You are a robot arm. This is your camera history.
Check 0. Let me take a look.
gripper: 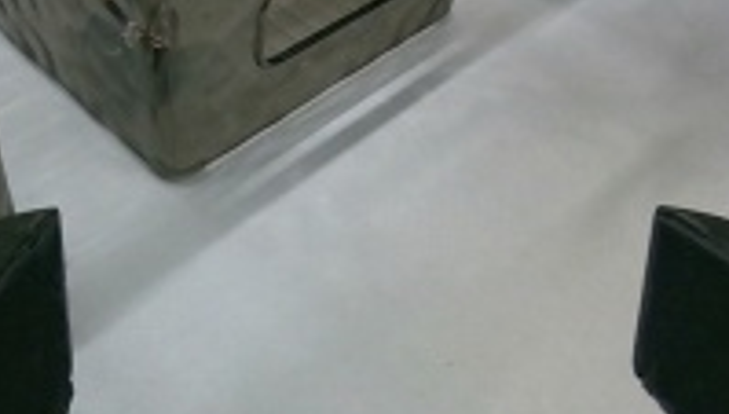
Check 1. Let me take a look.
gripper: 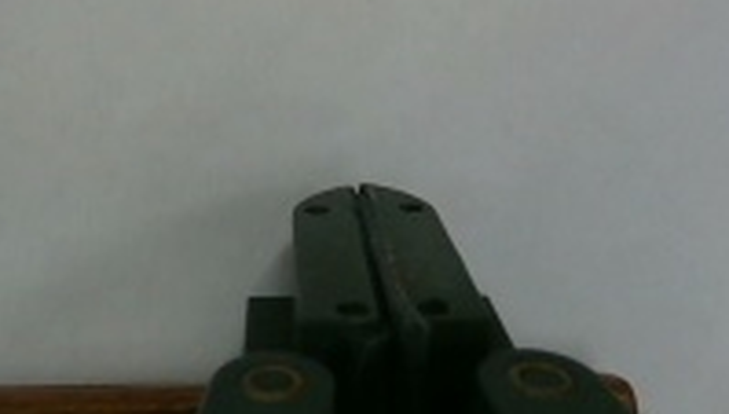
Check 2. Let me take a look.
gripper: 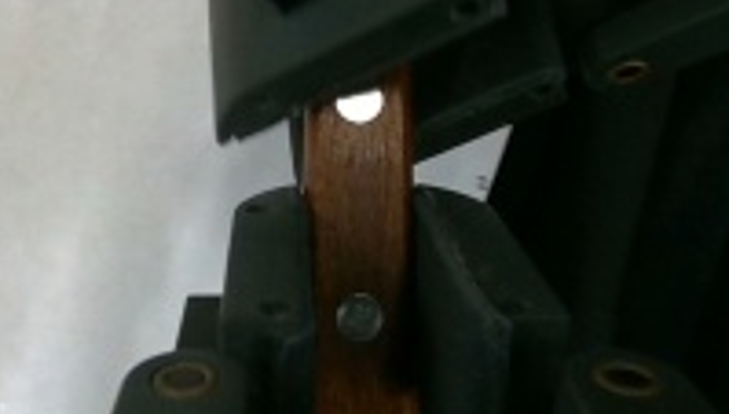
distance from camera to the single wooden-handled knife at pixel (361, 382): 8.6 cm
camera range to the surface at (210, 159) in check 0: 25.7 cm
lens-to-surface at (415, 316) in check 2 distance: 8.9 cm
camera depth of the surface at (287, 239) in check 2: 8.5 cm
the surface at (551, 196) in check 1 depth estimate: 12.1 cm
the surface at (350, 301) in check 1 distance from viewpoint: 7.5 cm
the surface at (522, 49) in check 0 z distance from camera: 32.3 cm
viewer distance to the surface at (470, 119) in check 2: 10.5 cm
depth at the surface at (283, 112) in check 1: 10.9 cm
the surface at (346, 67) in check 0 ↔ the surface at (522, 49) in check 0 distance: 7.7 cm
